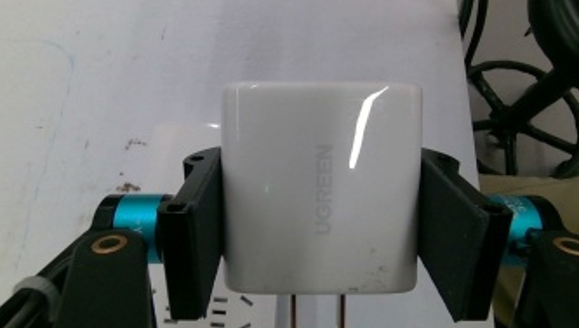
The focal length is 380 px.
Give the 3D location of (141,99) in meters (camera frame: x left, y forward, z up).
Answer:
(0.110, 0.279, 0.048)

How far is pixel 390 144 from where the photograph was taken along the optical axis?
3.11 inches

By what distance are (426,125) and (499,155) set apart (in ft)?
2.655

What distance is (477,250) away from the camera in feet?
0.212

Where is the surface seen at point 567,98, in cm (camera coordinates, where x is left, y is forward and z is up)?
(-70.0, 95.7, 16.6)

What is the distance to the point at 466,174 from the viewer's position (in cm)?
26.3

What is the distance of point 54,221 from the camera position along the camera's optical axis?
0.805 ft

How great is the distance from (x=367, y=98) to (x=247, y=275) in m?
0.047

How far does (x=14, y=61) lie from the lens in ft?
0.950

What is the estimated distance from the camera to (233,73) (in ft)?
0.944

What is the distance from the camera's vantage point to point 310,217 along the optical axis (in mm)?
79

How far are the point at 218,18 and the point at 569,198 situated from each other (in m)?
0.391

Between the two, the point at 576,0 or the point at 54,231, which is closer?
the point at 54,231

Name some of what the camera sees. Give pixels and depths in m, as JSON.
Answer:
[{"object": "white charger", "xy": [320, 198], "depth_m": 0.079}]

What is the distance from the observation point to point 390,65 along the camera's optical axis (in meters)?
0.293

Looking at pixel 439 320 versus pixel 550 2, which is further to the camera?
pixel 550 2

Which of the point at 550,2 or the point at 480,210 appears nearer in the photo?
the point at 480,210

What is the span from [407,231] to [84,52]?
0.981ft
